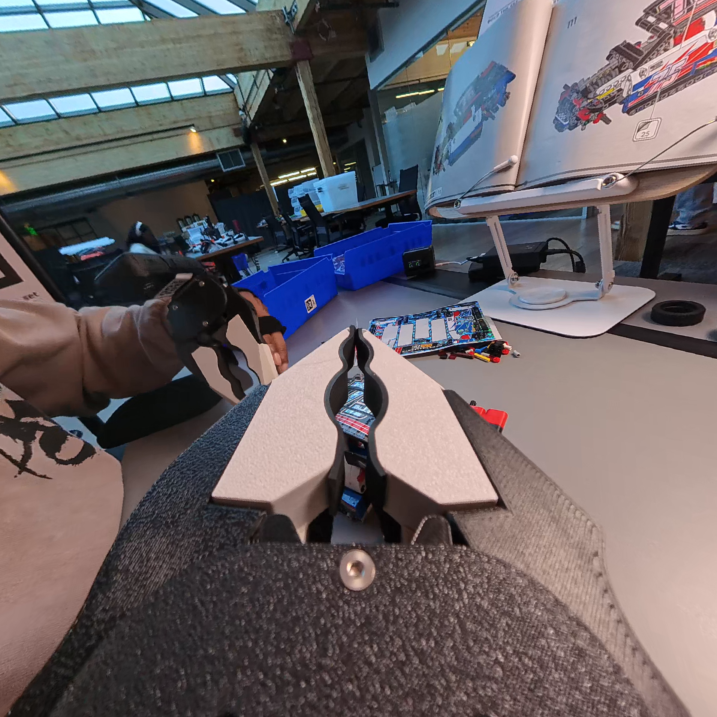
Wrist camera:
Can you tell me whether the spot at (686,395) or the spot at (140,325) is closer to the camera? The spot at (686,395).
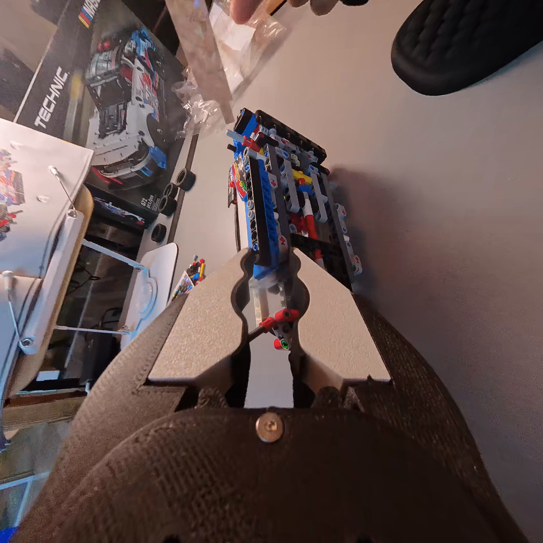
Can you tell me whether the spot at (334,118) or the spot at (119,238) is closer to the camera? The spot at (334,118).
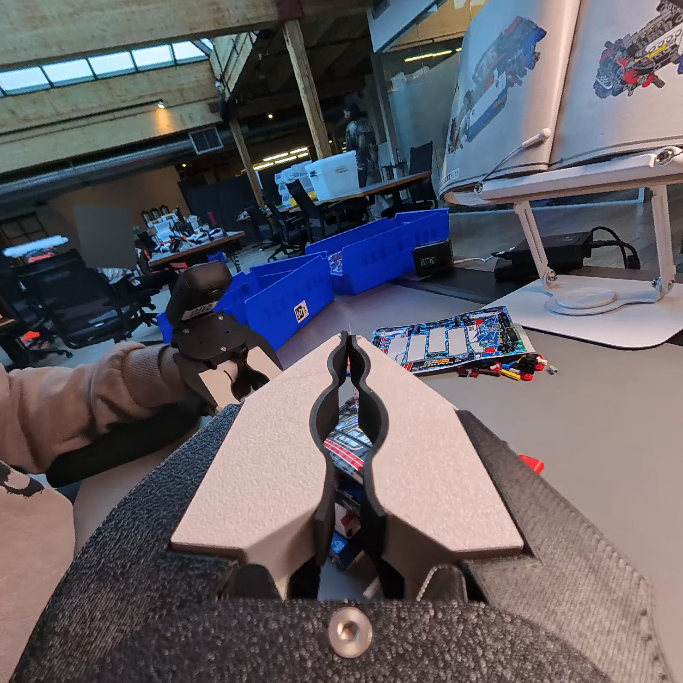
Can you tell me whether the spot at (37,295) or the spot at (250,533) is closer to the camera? The spot at (250,533).
